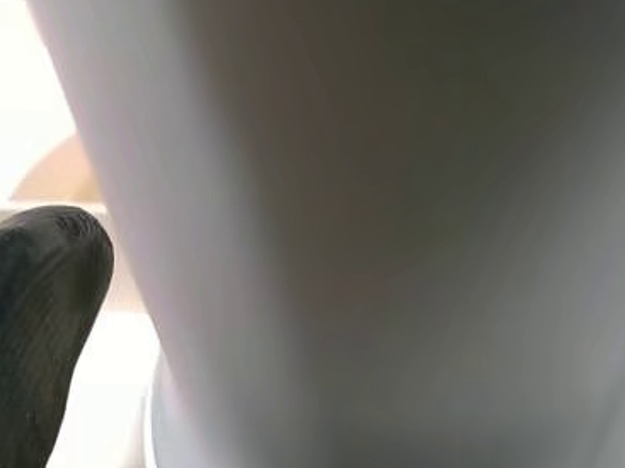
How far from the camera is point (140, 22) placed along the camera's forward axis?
4.7 centimetres

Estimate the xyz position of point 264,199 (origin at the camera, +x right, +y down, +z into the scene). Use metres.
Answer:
(-0.004, -0.003, 0.052)

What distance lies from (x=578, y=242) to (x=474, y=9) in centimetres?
2.6

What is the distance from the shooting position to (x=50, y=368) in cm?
7.5

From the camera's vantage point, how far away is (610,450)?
0.07 metres

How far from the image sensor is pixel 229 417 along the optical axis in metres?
0.07

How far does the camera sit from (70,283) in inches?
3.19

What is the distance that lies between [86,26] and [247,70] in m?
0.02

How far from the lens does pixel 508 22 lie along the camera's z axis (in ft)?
0.15

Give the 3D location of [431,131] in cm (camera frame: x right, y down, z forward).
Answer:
(0.8, -0.7, 4.9)

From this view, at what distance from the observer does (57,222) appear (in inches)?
3.30

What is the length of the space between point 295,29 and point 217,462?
0.05 meters

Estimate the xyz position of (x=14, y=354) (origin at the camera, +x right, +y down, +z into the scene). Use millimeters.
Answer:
(-30, 12, 68)

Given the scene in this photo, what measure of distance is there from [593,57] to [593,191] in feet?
0.04

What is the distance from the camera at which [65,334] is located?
79mm

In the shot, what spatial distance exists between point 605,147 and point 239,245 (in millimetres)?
30

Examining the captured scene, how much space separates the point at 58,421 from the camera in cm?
7.8
